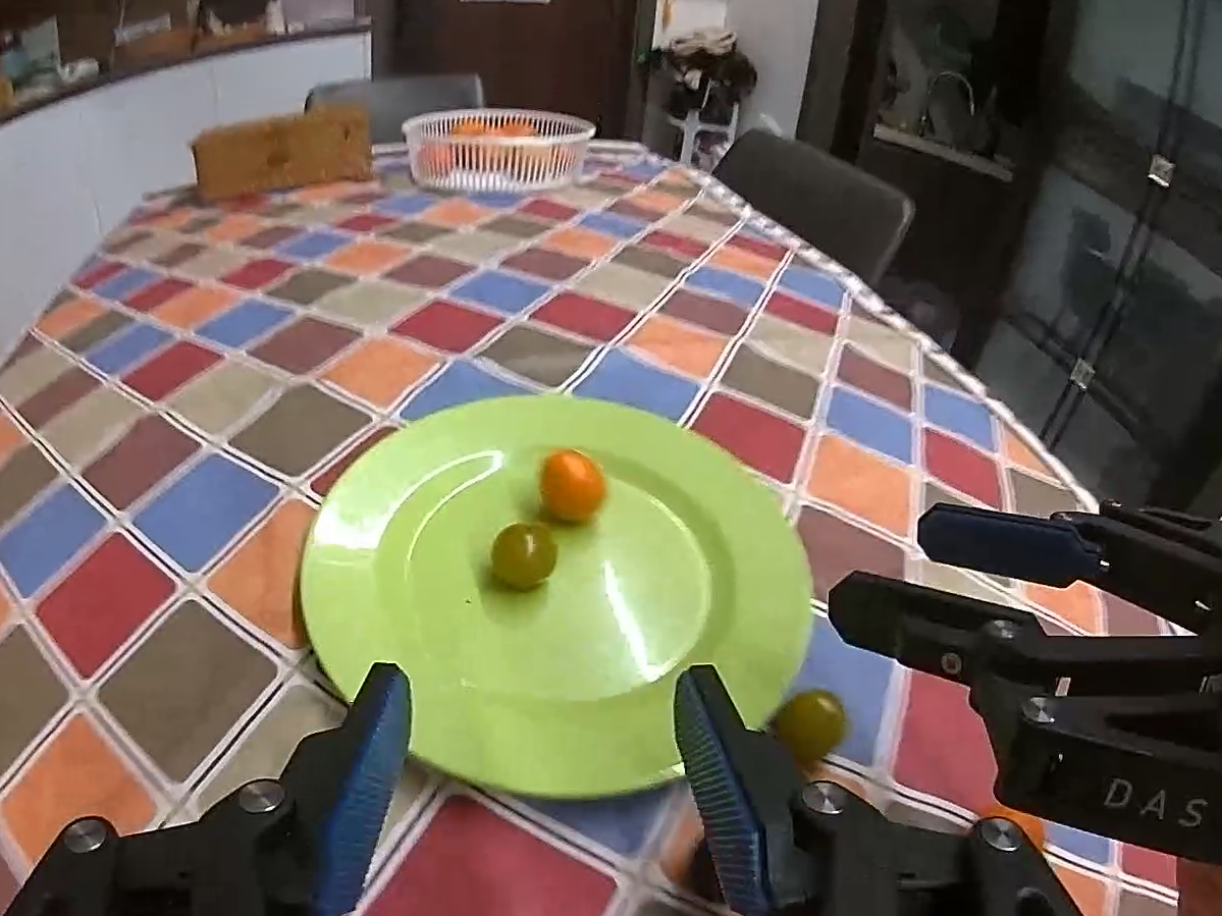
Looking at the image, the green tomato near column 523, row 555 is positioned relative to the brown box near column 283, row 152 in this vertical direction: down.
For the green plate near column 651, row 642 to end up where the white basket near column 498, row 150 is, the camera-frame move is 10.0 cm left, 51.8 cm up and 44.2 cm forward.
For the green tomato near column 523, row 555 to get to the brown box near column 283, row 152, it must be dragged across the image to the left.
Which way the orange tomato near column 572, row 484 moves to reach the brown box near column 283, row 152, left or right in the image: left.
the on-screen vertical direction for getting the white basket near column 498, row 150 to the orange tomato near column 572, row 484 is down
the depth move for the green plate near column 651, row 642 to reach the brown box near column 283, row 152, relative to the camera, is farther
toward the orange tomato near column 572, row 484, the camera-relative depth direction for the white basket near column 498, row 150: closer
